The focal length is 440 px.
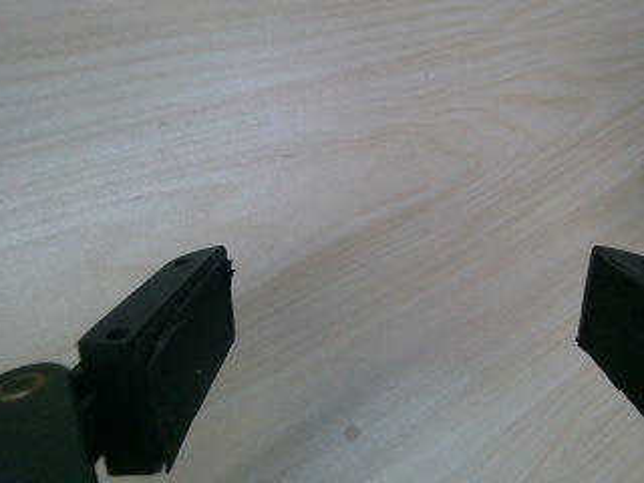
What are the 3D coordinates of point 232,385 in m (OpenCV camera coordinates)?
(-0.032, 0.052, 0.161)

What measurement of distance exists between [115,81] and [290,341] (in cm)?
11.0

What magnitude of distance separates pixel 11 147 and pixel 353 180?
11.5cm

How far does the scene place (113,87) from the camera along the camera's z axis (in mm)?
153

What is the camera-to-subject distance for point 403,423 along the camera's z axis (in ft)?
0.608

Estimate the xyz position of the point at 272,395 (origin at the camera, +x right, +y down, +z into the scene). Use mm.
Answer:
(-18, 58, 166)

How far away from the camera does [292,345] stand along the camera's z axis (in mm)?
170

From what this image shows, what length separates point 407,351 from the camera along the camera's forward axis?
7.39 inches

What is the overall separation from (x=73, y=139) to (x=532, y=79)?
8.35 inches

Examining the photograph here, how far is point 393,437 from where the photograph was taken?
0.183 m

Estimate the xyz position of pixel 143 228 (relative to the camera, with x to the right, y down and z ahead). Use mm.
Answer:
(-60, -4, 154)

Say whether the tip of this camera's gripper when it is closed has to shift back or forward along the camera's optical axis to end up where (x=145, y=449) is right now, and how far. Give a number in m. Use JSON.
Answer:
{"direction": "back", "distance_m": 0.041}

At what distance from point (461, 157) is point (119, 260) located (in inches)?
5.91

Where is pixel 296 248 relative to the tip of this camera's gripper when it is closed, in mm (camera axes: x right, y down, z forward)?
(-30, -5, 60)

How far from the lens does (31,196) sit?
0.470ft

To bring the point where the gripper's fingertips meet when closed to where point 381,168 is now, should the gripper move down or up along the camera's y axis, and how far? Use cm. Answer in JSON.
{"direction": "up", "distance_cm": 3.9}

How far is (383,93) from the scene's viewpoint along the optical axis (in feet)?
0.621

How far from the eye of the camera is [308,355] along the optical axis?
0.172 m

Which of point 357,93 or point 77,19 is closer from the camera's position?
point 77,19

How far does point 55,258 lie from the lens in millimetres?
145

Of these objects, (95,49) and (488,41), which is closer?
(95,49)

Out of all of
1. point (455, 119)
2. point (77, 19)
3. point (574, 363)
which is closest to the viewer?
point (77, 19)

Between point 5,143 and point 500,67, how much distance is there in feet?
0.685

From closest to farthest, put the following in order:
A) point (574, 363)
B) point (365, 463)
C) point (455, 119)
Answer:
point (365, 463), point (455, 119), point (574, 363)

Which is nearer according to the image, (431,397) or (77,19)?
(77,19)

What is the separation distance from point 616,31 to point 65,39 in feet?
0.947

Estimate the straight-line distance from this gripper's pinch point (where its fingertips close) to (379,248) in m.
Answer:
0.073
